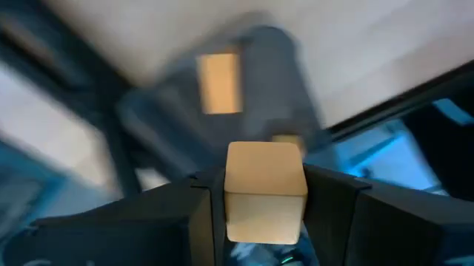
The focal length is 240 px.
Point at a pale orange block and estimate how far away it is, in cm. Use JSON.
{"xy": [264, 184], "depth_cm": 9.3}
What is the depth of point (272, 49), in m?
0.249
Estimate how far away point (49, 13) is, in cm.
22.3
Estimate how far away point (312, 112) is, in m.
0.303
